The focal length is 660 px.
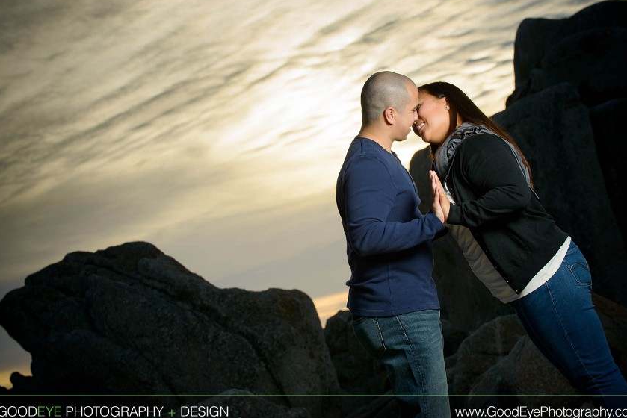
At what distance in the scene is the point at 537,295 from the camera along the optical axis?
11.2 ft

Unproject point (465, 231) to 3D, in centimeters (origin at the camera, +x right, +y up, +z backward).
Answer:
(86, -13, -371)

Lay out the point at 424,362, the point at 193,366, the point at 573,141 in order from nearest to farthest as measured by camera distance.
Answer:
the point at 424,362 → the point at 193,366 → the point at 573,141

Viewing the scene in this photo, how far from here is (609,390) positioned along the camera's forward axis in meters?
3.41

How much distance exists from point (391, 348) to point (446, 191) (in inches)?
37.8

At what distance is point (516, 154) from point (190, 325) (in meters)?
5.48

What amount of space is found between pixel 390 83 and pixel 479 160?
24.4 inches

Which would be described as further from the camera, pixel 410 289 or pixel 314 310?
pixel 314 310

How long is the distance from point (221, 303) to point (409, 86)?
5.49 meters

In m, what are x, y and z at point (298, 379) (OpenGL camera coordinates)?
(-0.18, -2.11, -8.13)

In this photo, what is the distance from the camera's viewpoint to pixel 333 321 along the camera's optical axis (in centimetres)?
1337

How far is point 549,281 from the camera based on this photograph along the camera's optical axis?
339 centimetres

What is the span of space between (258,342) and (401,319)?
16.9 feet

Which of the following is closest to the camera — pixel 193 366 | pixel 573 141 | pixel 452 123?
pixel 452 123

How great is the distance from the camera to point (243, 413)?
4829 mm

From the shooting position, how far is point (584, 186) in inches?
412

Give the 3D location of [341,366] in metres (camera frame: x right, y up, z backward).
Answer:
(0.55, -3.03, -12.59)

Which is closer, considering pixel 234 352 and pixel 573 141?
pixel 234 352

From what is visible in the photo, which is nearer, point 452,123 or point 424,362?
point 424,362

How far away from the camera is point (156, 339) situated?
799cm

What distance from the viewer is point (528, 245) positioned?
3.40 meters

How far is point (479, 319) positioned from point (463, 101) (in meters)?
9.35

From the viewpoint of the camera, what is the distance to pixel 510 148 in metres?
3.52
